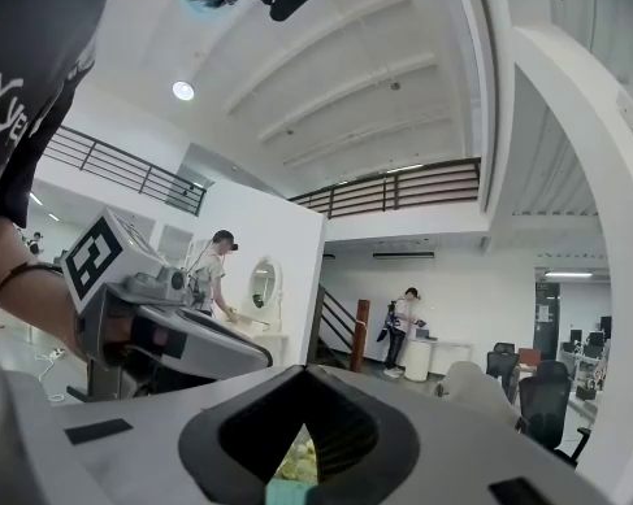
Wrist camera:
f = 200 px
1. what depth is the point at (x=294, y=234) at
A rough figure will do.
Approximately 229 cm
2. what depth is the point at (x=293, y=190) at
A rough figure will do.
Approximately 762 cm
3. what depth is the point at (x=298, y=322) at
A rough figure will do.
Approximately 185 cm
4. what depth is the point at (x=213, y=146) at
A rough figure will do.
Approximately 522 cm
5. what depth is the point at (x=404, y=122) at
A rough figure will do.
Approximately 467 cm
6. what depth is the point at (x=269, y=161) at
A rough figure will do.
Approximately 676 cm
